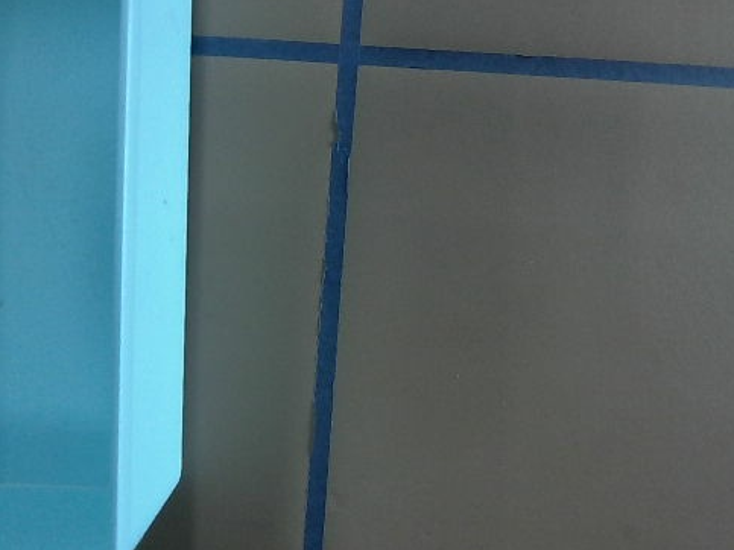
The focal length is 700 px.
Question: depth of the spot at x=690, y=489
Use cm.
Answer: Roughly 35.9 cm from the viewpoint.

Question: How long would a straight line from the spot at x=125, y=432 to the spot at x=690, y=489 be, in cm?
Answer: Estimated: 27.7 cm.

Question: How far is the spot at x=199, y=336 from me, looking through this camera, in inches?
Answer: Around 14.5 in.

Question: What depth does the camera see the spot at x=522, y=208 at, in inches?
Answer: It's 14.1 in away.

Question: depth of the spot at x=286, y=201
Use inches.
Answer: Roughly 14.4 in from the viewpoint.

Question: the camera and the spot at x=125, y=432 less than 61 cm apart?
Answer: yep

